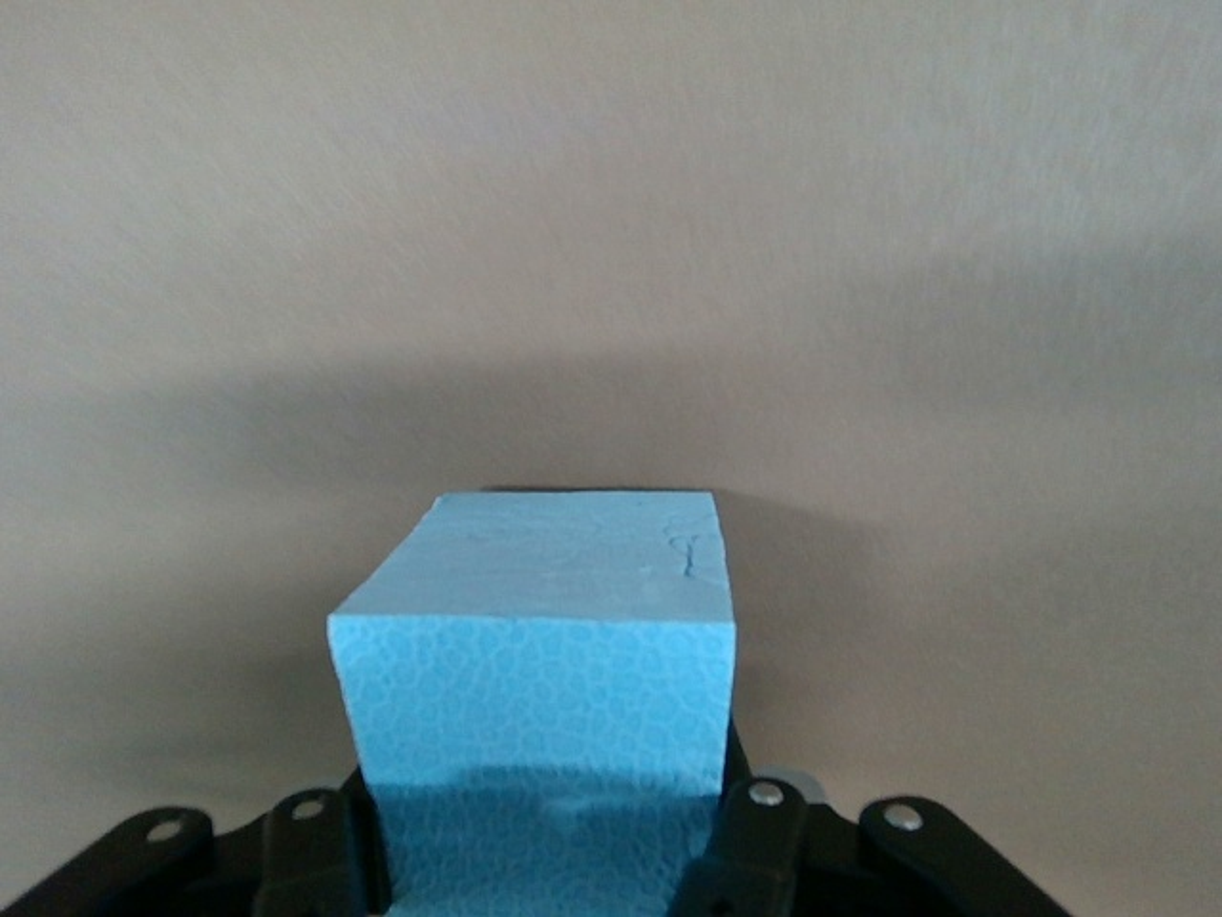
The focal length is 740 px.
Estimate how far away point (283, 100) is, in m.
0.15
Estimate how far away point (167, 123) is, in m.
0.15
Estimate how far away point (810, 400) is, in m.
0.15
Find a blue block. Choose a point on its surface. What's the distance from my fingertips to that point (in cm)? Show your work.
Where the fingertips would meet: at (567, 730), depth ≈ 16.4 cm
Blue block: at (531, 658), depth ≈ 10.5 cm
Forward = object depth − fingertip depth = 10.5 − 16.4 = -5.9 cm
Right of the fingertips ≈ -0.1 cm
Down from the fingertips ≈ -3.2 cm
Straight-line distance = √(forward² + right² + down²) = √((-5.9)² + (-0.1)² + (-3.2)²) = 6.7 cm
